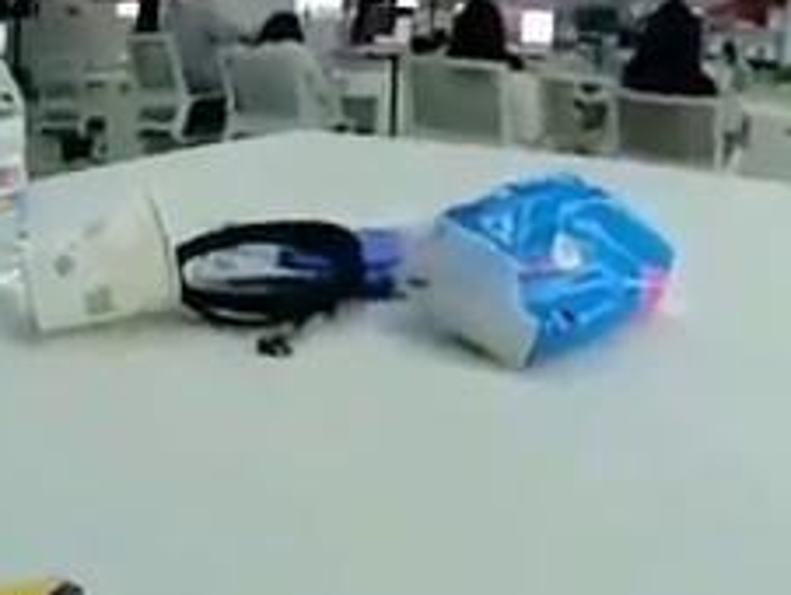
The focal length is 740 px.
Prompt: distance from the white paper cup at (106, 271) to the blue tissue pack at (533, 271)? Reply in plain English.
Response: Looks like 9.1 inches.

Prompt: Let's figure out how wide the blue tissue pack at (533, 271) is. Reply in plain English.
Response: I'd put it at 3.9 inches.

Prompt: What is the depth value of the blue tissue pack at (533, 271)? Reply in plain English.
Response: About 15.2 inches from the camera.

